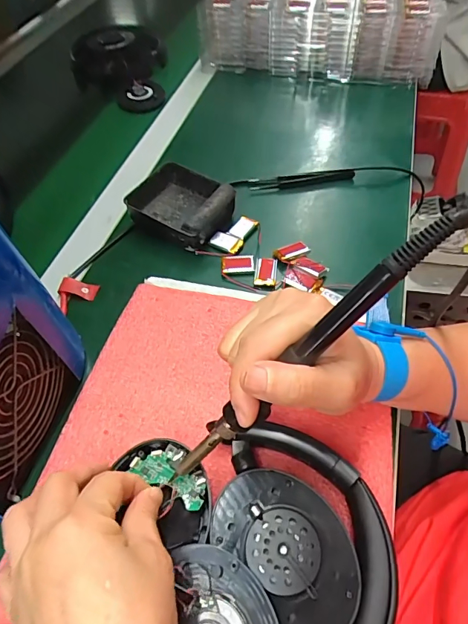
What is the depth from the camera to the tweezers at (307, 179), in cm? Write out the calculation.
Edge pixels: (248, 187), (355, 174)
Real size parallel to the image plane ≈ 12.5 cm
Apparent size = √((355 − 248)² + (187 − 174)²) = 108 px
Focal length ≈ 420 px
Distance from the camera = focal length × real size / apparent size = 420 × 12.5 / 108 = 48.6 cm
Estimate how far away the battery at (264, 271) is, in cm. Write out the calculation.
Edge pixels: (265, 258), (265, 287)
Real size parallel to the image plane ≈ 2.8 cm
Apparent size = 287 − 258 = 29 px
Distance from the camera = focal length × real size / apparent size = 420 × 2.8 / 29 = 40.6 cm
